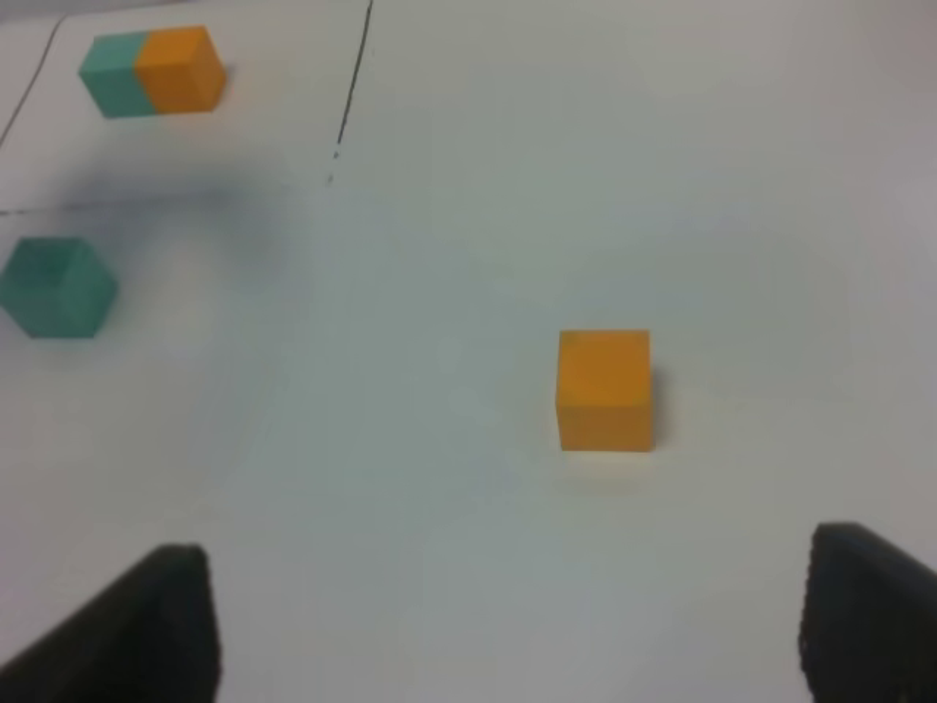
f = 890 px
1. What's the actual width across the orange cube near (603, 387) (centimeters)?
4.0cm
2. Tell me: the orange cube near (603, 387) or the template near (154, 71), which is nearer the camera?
the orange cube
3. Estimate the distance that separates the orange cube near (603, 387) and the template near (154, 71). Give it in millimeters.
387mm
